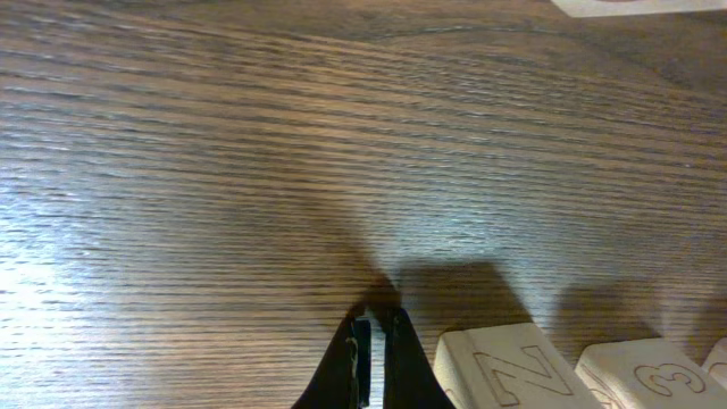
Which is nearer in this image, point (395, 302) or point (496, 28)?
point (496, 28)

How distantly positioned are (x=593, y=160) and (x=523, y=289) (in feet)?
0.124

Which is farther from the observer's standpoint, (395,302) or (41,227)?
(395,302)

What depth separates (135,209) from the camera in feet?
0.245

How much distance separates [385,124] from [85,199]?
0.202ft

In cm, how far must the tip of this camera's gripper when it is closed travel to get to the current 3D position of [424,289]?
2.0

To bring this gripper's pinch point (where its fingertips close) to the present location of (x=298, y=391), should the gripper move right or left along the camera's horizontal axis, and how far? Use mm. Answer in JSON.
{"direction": "left", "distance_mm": 18}

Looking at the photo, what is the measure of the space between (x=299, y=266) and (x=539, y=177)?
0.060 meters

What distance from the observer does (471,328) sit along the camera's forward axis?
104mm

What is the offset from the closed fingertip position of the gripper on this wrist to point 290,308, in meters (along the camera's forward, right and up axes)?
(-0.004, -0.017, 0.008)

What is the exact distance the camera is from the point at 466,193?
0.085 metres

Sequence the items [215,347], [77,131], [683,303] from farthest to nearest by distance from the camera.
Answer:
[683,303], [215,347], [77,131]

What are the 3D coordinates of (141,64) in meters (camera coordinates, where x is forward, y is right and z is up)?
(0.064, -0.039, 0.025)

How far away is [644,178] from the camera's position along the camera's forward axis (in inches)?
3.62

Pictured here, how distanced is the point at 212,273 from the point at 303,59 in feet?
0.167

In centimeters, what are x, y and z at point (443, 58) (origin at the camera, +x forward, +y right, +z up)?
(7.2, 1.5, 2.9)

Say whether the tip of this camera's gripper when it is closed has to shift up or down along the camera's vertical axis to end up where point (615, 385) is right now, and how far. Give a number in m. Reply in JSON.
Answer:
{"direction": "down", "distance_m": 0.017}

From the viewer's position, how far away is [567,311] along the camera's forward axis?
10.8 centimetres

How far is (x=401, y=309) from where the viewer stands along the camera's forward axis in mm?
96

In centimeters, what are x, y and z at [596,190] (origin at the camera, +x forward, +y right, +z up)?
(9.1, 5.8, 0.4)

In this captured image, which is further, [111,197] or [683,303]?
[683,303]

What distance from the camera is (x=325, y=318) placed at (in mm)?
94

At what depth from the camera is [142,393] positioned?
9.5cm

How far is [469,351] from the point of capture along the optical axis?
0.096 meters

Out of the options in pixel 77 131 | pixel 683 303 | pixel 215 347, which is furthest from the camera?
pixel 683 303

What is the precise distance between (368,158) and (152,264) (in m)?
0.052

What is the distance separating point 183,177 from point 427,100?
0.052 metres
